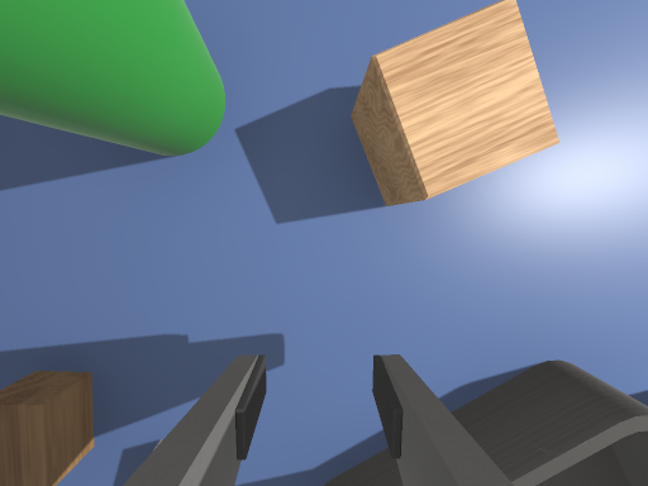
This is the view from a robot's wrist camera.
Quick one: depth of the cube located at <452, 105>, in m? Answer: 0.072m
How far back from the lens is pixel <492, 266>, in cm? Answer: 12.3cm
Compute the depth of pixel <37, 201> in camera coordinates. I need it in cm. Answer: 11.3cm
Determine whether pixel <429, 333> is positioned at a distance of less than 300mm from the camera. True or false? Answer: true
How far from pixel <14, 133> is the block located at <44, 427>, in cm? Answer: 12.4cm
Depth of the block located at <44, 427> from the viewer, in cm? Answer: 10.1cm
